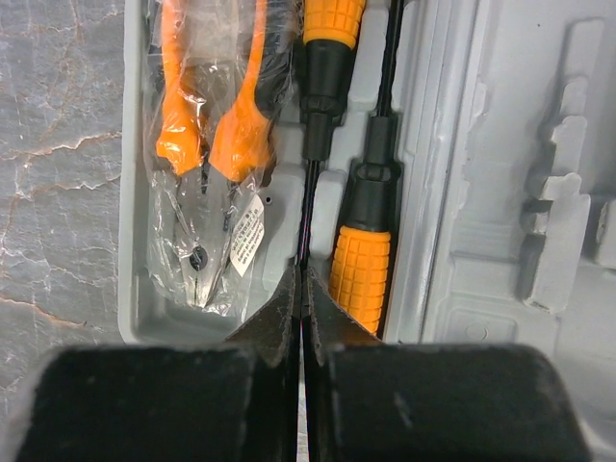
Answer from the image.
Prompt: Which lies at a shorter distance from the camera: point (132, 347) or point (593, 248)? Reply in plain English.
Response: Point (132, 347).

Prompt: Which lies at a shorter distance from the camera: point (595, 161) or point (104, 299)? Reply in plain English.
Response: Point (595, 161).

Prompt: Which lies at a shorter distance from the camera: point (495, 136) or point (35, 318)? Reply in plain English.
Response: Point (495, 136).

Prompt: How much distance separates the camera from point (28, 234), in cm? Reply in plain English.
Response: The depth is 20.2 cm.

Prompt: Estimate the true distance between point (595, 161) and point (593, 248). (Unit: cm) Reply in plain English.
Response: Around 3.0 cm.

